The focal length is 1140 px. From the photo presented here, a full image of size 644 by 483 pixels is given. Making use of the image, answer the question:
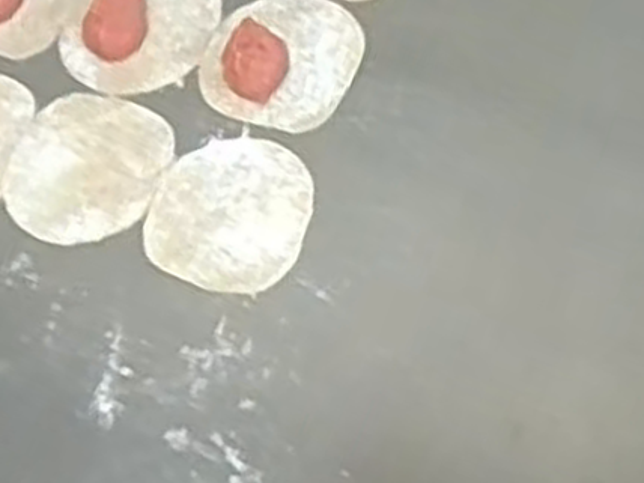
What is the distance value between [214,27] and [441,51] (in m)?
0.124

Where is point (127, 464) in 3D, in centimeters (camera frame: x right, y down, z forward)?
(-8.9, 10.2, 53.1)

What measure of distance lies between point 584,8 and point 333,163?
0.160m

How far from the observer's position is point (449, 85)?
1.943 ft

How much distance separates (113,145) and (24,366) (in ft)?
0.399

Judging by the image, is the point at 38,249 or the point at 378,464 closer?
the point at 378,464

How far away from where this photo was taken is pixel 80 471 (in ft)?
1.741

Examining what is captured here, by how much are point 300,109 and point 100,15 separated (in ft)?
0.394

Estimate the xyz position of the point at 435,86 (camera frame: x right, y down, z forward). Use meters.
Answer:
(0.060, -0.081, 0.593)

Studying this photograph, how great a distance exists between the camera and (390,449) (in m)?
0.521

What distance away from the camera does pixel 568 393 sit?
0.525 metres

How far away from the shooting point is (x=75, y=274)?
22.37 inches

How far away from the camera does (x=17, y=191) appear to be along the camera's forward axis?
23.16 inches

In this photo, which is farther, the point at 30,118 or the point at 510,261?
the point at 30,118

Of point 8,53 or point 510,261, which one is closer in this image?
point 510,261

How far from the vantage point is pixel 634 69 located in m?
0.584

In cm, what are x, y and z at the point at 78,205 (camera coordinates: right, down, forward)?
(-12.1, -1.8, 58.3)

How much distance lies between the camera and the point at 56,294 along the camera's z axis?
56.5 cm

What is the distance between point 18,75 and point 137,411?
0.199m

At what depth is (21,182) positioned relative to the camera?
59.0cm

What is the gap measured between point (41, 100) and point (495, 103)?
0.780 ft
